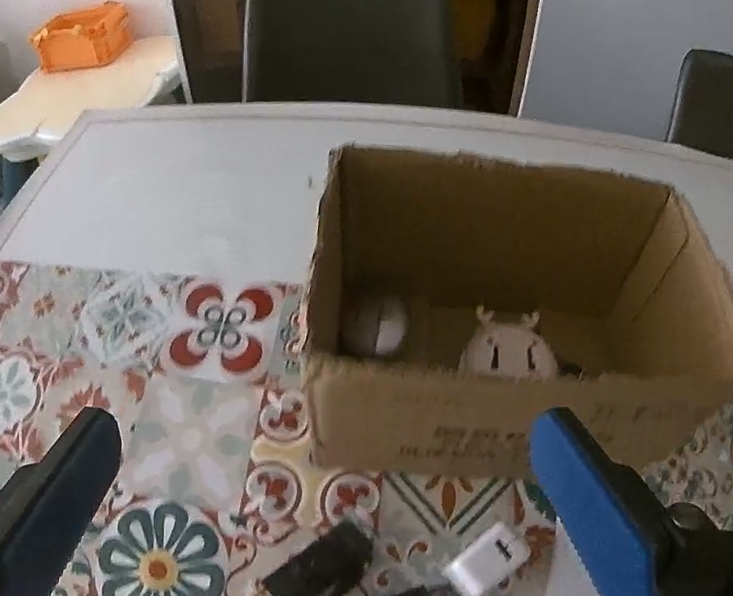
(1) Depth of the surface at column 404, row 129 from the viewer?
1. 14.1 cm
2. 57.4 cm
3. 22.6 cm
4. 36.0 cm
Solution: 2. 57.4 cm
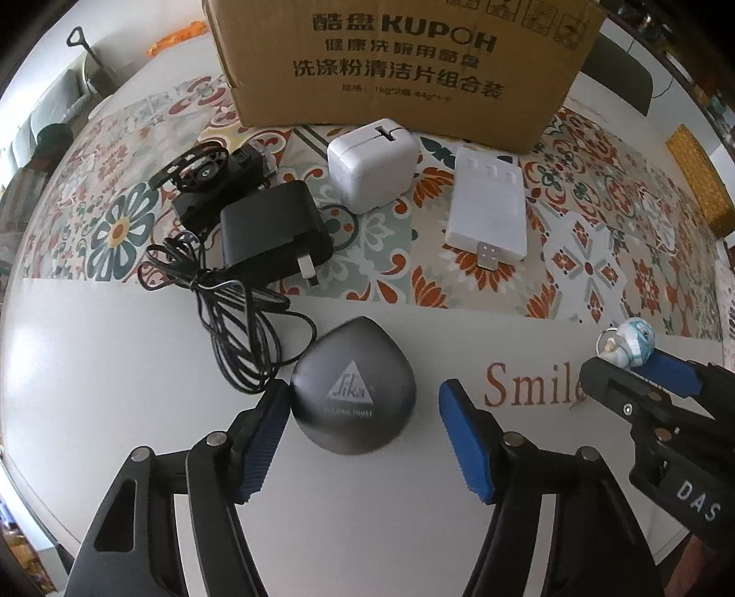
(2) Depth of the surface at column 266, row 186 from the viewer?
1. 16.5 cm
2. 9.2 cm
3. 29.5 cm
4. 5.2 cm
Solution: 1. 16.5 cm
